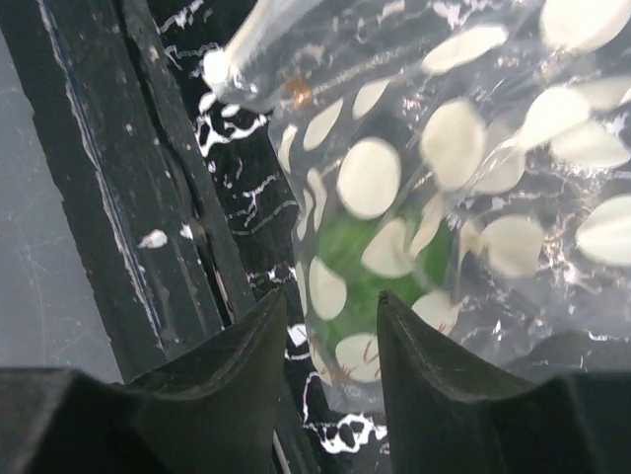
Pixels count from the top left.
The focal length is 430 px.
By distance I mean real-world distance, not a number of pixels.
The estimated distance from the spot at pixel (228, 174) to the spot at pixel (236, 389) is 253 millimeters.
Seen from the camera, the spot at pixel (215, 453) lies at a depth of 63 millimeters.
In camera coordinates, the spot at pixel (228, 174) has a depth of 311 millimeters.
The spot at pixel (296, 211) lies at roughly 292 millimeters from the camera.
